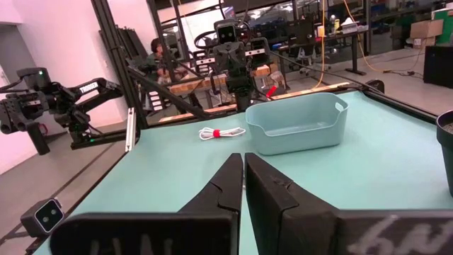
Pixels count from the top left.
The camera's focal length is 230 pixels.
Input: How wide does the pale teal bin measure?
a: 103 mm
b: 618 mm
c: 188 mm
d: 340 mm
Output: c
Input: What's the distance from my viewpoint to the pale teal bin?
a: 316 mm
b: 1029 mm
c: 1856 mm
d: 570 mm
Output: d
